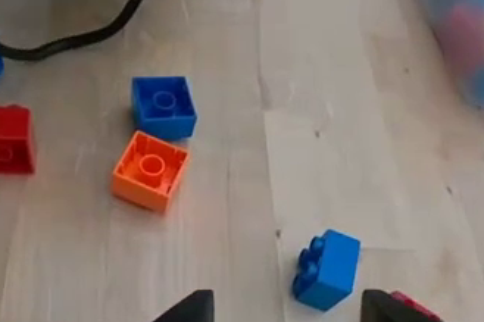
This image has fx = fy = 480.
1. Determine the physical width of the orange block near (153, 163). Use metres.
The real width of the orange block near (153, 163) is roughly 0.033 m.
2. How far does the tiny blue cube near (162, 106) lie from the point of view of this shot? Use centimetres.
The tiny blue cube near (162, 106) sits 27.6 cm from the camera.
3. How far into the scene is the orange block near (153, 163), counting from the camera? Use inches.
The distance between the lens and the orange block near (153, 163) is 10.1 in.
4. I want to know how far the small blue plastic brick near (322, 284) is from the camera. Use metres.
The z-distance from the camera to the small blue plastic brick near (322, 284) is 0.238 m.
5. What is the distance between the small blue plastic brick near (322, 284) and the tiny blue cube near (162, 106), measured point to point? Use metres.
The distance separating the small blue plastic brick near (322, 284) and the tiny blue cube near (162, 106) is roughly 0.136 m.
